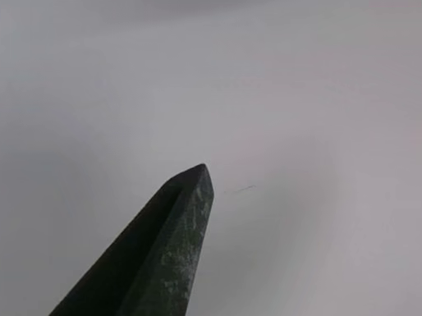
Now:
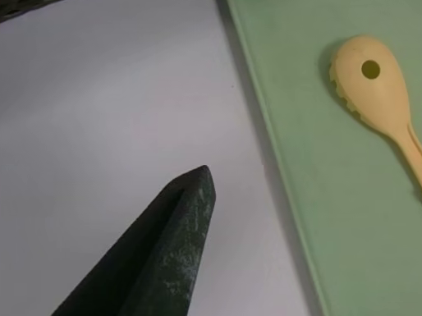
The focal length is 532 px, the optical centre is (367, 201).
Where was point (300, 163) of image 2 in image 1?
out of view
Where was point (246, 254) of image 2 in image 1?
out of view
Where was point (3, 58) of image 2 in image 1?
out of view
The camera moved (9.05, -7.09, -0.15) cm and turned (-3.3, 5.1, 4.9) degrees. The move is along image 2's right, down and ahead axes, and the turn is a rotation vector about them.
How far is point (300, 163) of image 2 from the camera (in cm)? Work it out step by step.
In image 1: out of view, so can't triangulate
Depth by eye: about 28.9 cm
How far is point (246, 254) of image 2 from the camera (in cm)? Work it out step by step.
In image 1: out of view, so can't triangulate
Depth by eye: about 28.3 cm
